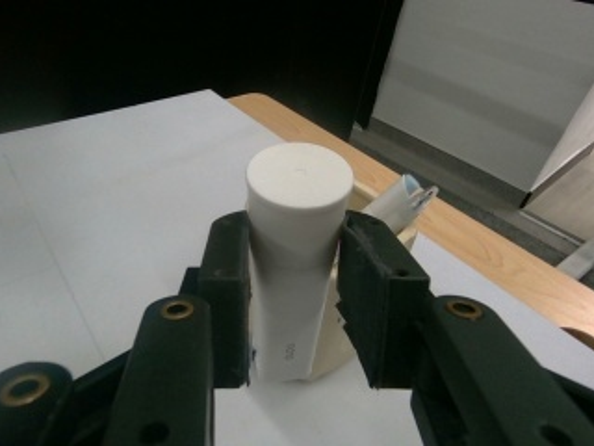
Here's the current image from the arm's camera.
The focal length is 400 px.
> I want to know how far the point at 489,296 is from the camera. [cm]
35.2
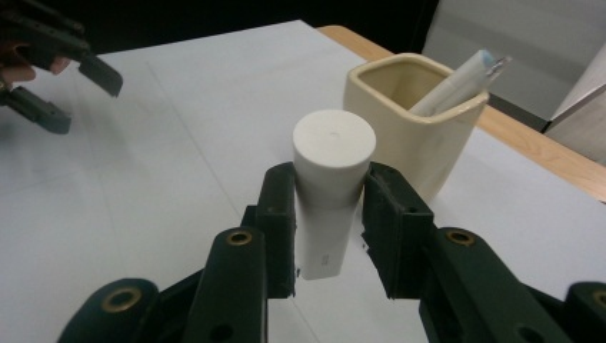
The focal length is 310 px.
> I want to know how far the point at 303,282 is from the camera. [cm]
22.2
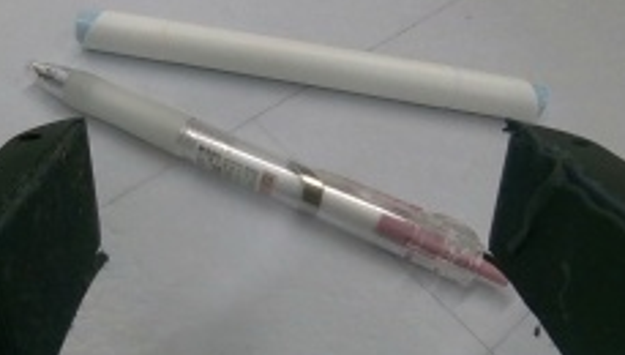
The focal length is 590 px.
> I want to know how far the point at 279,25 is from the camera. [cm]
20.6
